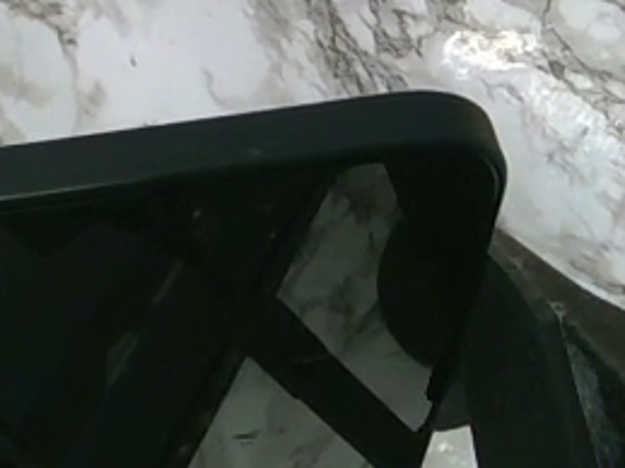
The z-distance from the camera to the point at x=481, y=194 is 11.6 cm.
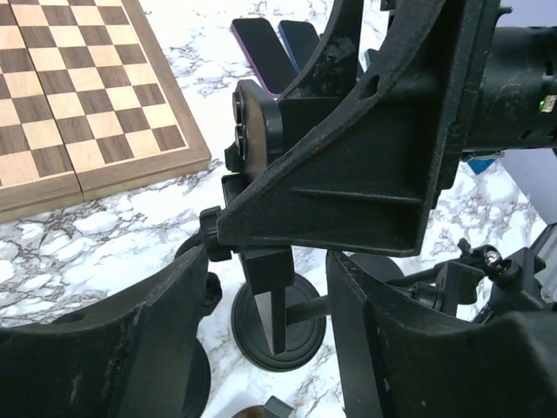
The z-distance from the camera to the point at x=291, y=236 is 14.0 cm.
